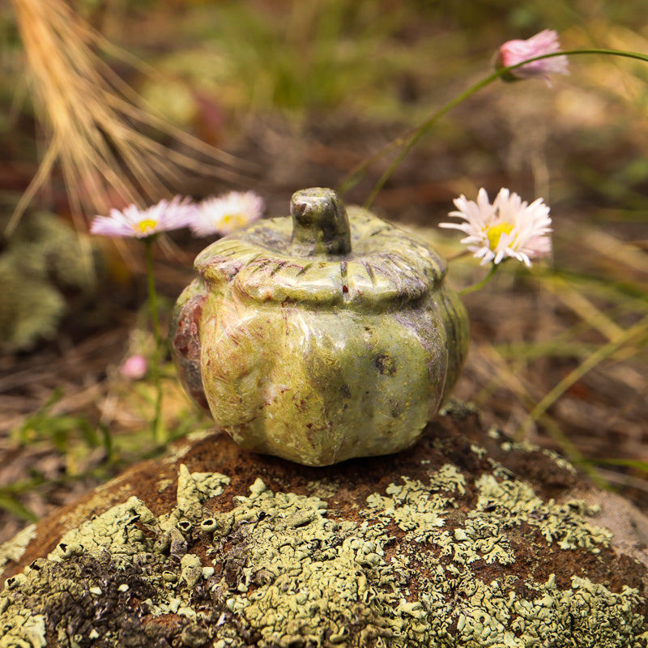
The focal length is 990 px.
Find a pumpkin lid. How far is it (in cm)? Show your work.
Position in the image: (324, 256)
Opposite edges: (200, 253), (445, 266)
Apparent size = sqrt((445 - 200)^2 + (266 - 253)^2) = 245 px
Physical size ≈ 4.4 cm
Distance from the camera = focal length * physical size / apparent size = 990 * 4.4 / 245 = 17.8 cm
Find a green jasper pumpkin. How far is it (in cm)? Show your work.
Position in the image: (319, 334)
Opposite edges: (173, 324), (467, 343)
Apparent size = sqrt((467 - 173)^2 + (343 - 324)^2) = 295 px
Physical size ≈ 5.2 cm
Distance from the camera = focal length * physical size / apparent size = 990 * 5.2 / 295 = 17.5 cm
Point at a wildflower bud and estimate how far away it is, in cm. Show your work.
Position in the image: (531, 52)
Opposite edges: (495, 62), (565, 56)
Apparent size = sqrt((565 - 495)^2 + (62 - 56)^2) = 70 px
Physical size ≈ 1.4 cm
Distance from the camera = focal length * physical size / apparent size = 990 * 1.4 / 70 = 19.8 cm
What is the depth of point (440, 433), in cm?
20.1
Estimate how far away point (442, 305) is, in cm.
18.3
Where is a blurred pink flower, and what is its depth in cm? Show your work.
Position in the image: (503, 227)
Opposite edges: (441, 223), (550, 238)
Apparent size = sqrt((550 - 441)^2 + (238 - 223)^2) = 110 px
Physical size ≈ 2.0 cm
Distance from the camera = focal length * physical size / apparent size = 990 * 2.0 / 110 = 18.0 cm
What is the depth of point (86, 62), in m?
0.25
